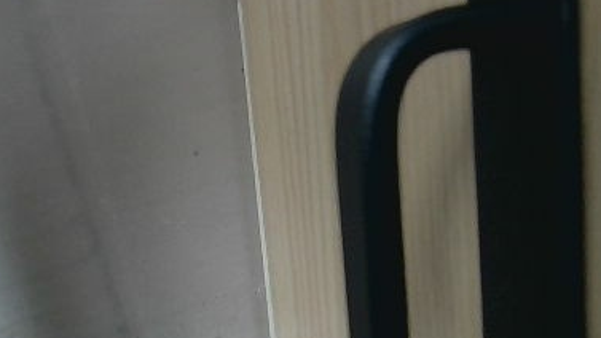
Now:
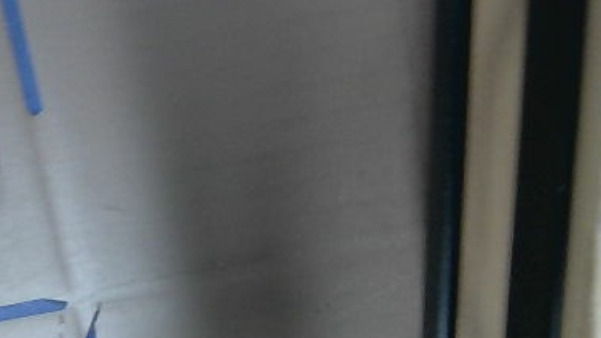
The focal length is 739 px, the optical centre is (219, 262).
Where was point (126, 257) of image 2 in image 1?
out of view
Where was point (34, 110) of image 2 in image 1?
out of view
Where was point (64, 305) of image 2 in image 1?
out of view
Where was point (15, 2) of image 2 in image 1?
out of view
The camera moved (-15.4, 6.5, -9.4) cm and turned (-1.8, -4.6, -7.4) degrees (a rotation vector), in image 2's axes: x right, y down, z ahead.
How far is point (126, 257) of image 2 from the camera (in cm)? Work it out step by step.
Match in image 1: out of view, so can't triangulate
Depth ≈ 47.9 cm
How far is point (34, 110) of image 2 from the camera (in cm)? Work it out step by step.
Match in image 1: out of view, so can't triangulate
Depth ≈ 45.3 cm
